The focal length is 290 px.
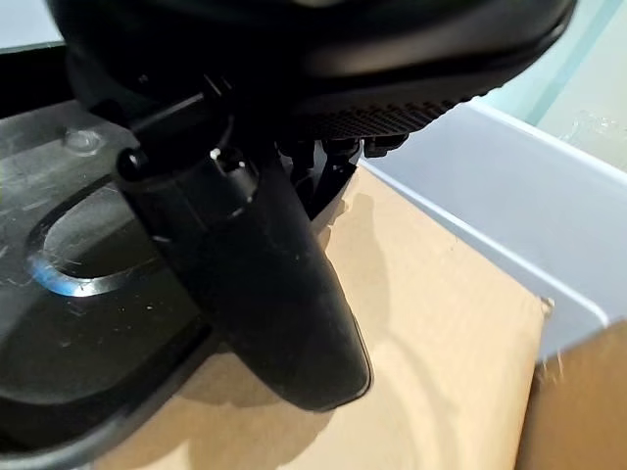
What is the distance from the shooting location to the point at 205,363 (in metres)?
0.092

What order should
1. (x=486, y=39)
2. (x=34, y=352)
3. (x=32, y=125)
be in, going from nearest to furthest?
(x=486, y=39), (x=34, y=352), (x=32, y=125)

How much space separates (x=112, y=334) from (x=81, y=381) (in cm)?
1.5

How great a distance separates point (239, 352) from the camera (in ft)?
0.224

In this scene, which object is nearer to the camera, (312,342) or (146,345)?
(312,342)

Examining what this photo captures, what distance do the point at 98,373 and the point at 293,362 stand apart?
6.8 cm

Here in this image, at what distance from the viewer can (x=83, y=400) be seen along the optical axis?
8.8cm

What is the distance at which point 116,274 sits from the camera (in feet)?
0.369

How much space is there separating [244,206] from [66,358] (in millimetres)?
91

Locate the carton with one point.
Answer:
[441,324]

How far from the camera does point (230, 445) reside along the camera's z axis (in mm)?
79

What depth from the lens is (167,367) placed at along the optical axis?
7.9 cm

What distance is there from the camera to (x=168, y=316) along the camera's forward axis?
4.17 inches

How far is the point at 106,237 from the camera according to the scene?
122mm

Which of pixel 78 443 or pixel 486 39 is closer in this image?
pixel 486 39

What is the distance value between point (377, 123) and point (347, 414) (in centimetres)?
8.6

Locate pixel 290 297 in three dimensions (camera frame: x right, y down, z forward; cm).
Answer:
(-0.4, 1.1, 6.1)

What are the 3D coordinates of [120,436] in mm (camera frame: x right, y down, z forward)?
(-46, 47, 71)
